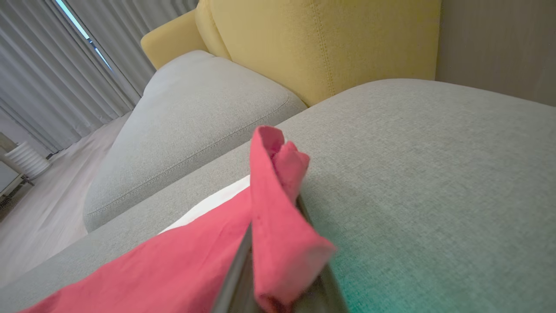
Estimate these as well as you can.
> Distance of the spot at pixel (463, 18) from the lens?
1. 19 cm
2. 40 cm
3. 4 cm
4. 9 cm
2.
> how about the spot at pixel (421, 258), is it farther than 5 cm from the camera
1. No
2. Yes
2.
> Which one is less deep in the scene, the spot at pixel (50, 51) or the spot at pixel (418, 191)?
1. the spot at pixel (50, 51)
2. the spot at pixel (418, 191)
2.
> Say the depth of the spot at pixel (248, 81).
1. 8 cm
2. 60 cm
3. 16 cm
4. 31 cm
2.
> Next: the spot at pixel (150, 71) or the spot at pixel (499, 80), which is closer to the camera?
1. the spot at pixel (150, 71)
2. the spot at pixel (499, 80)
2.
